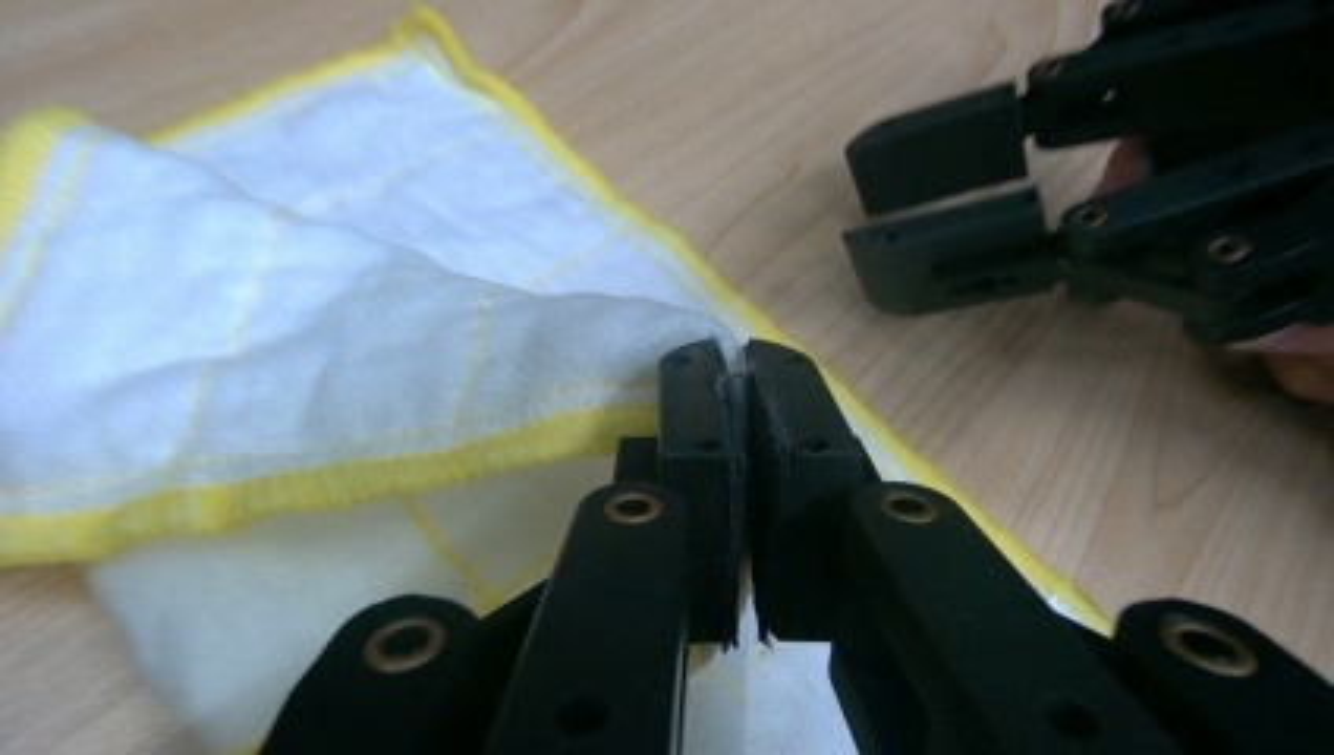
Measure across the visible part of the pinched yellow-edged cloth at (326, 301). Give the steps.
Real size ≈ 14.3 cm
Edge pixels: (60, 561), (528, 105)
Size in the image = √((528 − 60)² + (561 − 105)²) = 653 px
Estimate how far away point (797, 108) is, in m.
0.216
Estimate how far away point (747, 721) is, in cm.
12.4
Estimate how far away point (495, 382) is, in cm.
10.9
